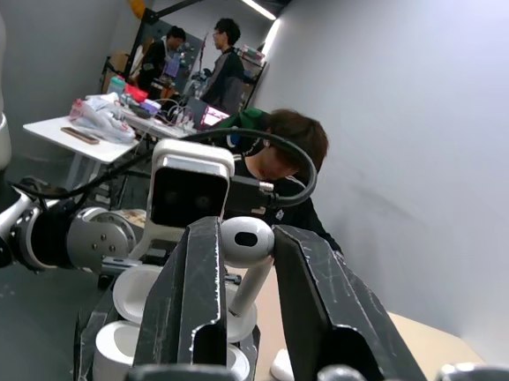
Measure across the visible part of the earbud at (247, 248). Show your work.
Physical size: about 1.5 cm
Edges: (247, 217), (247, 267)
Size in pixels = 267 - 217 = 50 px
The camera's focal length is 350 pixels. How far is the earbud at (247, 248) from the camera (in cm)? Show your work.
Distance from the camera = focal length * physical size / size in pixels = 350 * 1.5 / 50 = 10.5 cm
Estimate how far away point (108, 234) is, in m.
0.281
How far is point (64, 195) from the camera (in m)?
0.312
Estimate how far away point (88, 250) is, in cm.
28.9
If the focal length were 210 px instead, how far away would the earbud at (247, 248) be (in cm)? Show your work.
Distance from the camera = focal length * physical size / size in pixels = 210 * 1.5 / 50 = 6.3 cm
